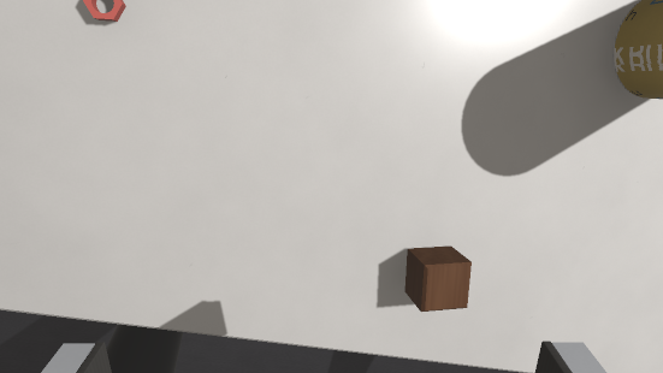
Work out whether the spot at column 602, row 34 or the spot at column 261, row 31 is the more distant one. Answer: The spot at column 602, row 34.
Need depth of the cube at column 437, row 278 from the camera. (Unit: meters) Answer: Around 0.216 m.
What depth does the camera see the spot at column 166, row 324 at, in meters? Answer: Around 0.220 m.
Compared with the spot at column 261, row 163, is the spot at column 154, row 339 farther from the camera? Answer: Yep.
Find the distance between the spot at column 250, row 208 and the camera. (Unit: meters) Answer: Around 0.215 m.
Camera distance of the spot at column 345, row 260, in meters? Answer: Around 0.232 m.
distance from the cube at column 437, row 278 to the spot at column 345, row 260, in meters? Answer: Around 0.047 m.
